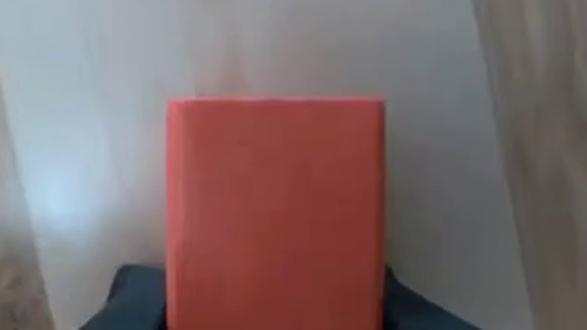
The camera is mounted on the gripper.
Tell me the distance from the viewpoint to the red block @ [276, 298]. Roughly 0.078 m from the viewpoint.
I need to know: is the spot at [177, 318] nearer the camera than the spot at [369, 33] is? yes
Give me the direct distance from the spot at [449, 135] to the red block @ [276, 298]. My estimate is 0.051 m.
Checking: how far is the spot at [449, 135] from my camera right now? 0.112 m.
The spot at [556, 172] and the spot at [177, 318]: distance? Around 0.076 m, point to point.
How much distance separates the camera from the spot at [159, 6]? I'd say 0.104 m.
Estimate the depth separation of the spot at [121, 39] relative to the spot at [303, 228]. Looks like 0.025 m.
